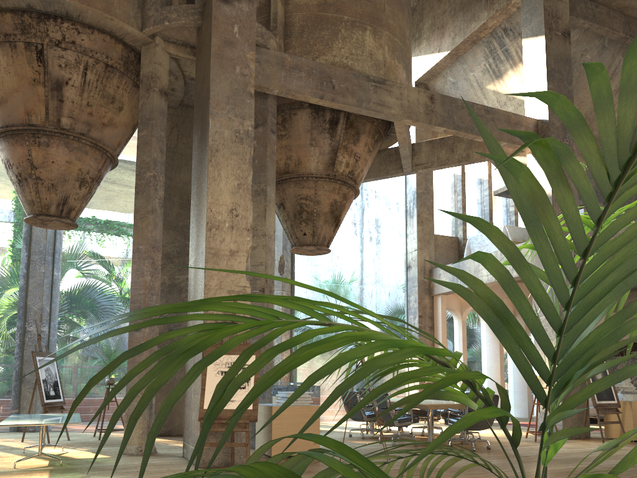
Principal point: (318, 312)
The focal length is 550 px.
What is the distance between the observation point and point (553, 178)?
0.40 metres

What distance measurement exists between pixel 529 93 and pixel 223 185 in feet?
24.0

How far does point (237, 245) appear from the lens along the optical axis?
728 cm

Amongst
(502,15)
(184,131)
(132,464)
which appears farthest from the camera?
(502,15)

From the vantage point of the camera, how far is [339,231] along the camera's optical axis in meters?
56.9

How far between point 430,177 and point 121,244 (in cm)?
4785

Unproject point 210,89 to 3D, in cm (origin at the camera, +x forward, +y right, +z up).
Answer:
(736, -145, 301)

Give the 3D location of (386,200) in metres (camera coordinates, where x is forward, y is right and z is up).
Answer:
(57.58, 7.17, 11.82)

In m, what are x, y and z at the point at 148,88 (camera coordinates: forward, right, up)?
(8.53, -2.65, 3.50)

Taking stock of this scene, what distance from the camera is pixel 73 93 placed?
27.5ft

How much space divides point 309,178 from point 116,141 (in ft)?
11.3

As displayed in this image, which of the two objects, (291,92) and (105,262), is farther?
(105,262)

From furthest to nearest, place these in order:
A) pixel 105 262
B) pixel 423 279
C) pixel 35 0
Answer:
pixel 105 262
pixel 423 279
pixel 35 0

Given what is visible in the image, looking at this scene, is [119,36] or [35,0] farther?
[119,36]

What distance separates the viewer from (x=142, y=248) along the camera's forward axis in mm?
8238

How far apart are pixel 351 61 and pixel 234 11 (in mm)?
2559

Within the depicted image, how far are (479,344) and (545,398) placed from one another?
63110 mm

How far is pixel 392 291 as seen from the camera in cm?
5795

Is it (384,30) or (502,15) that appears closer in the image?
(384,30)

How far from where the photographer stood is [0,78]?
8.15m

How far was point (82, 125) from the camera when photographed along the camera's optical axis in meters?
8.62

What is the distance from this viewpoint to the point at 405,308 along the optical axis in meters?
50.8

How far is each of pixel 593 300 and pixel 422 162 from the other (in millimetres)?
12231
